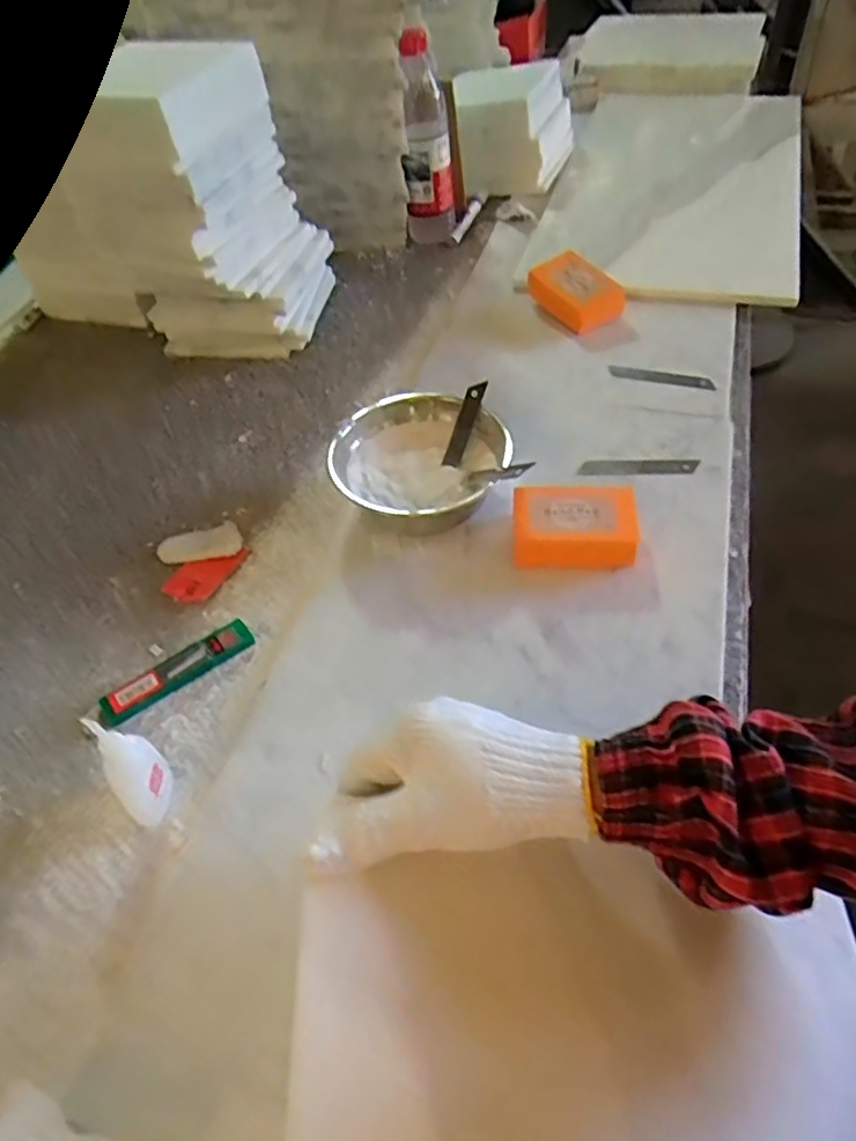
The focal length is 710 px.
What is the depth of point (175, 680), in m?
0.513
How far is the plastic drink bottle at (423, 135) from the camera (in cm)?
86.1
